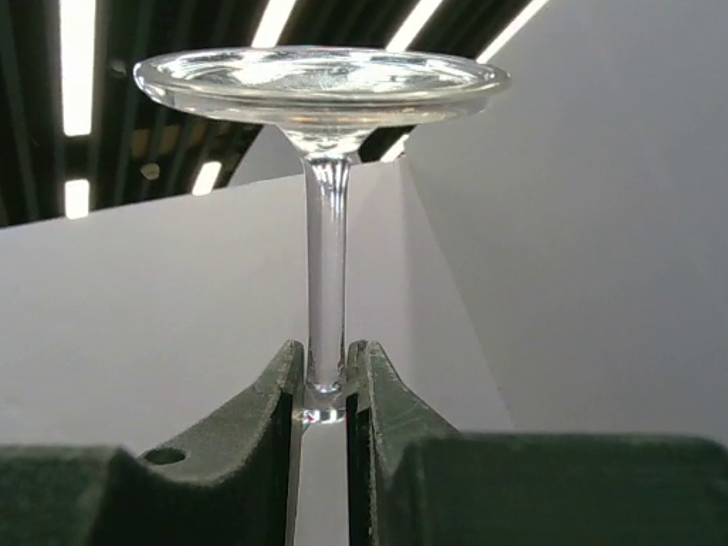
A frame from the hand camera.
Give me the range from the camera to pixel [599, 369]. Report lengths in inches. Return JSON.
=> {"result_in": 29.6}
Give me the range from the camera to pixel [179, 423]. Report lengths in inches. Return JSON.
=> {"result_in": 27.5}
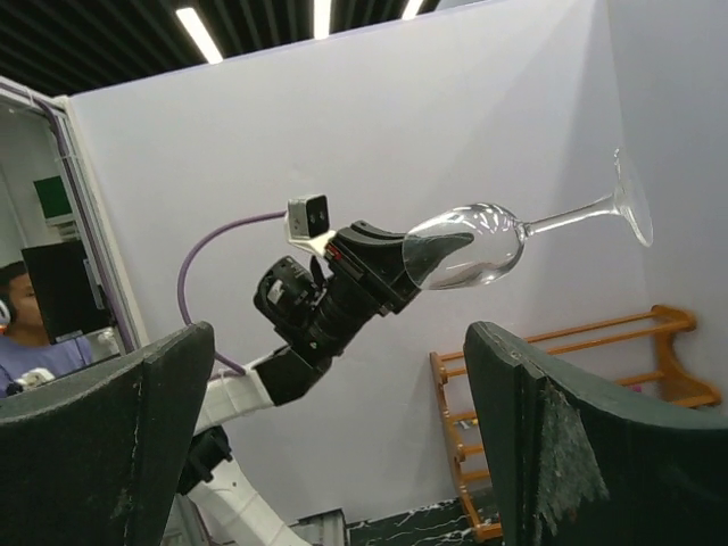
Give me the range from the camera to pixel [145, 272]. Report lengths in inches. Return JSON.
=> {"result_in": 34.1}
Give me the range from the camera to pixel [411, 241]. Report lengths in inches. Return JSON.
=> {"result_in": 16.0}
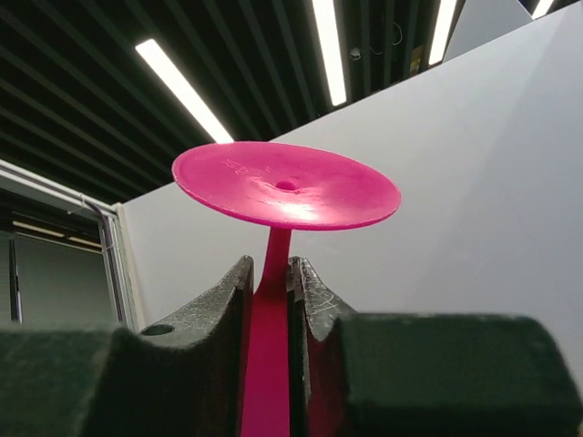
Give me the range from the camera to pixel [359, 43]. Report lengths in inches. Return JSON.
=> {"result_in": 88.5}
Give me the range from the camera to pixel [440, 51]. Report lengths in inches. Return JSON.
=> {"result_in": 95.7}
